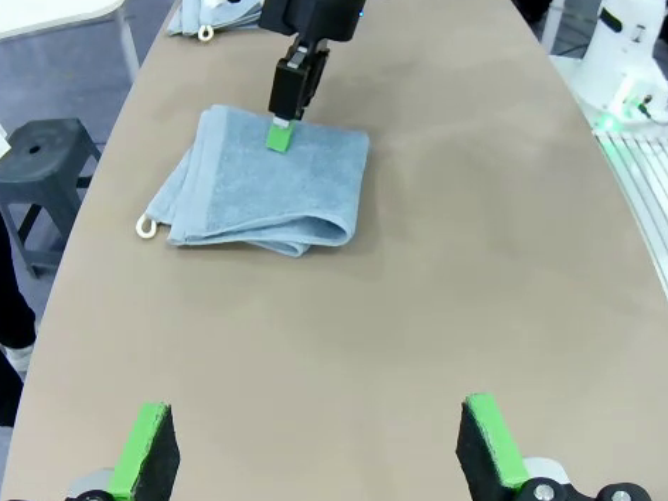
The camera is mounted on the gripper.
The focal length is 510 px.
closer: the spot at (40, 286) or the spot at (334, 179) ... the spot at (334, 179)
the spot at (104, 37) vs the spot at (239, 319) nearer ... the spot at (239, 319)
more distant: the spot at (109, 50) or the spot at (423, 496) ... the spot at (109, 50)
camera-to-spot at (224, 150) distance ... 20.6 inches
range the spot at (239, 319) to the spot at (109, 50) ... 98.8 inches
